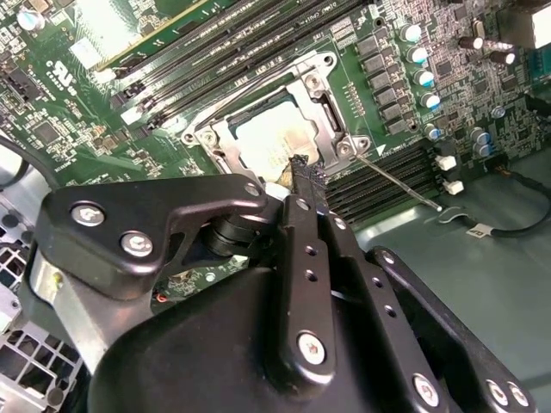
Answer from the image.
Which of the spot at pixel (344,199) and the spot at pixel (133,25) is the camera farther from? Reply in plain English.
Looks like the spot at pixel (344,199).

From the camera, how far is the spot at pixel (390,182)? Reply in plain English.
It's roughly 23.0 centimeters from the lens.

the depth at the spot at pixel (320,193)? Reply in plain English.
Somewhere near 14.5 centimeters.

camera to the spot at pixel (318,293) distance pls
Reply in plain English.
7.7 centimeters, roughly.

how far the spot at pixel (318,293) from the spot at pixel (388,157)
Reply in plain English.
Straight line: 16.4 centimeters.

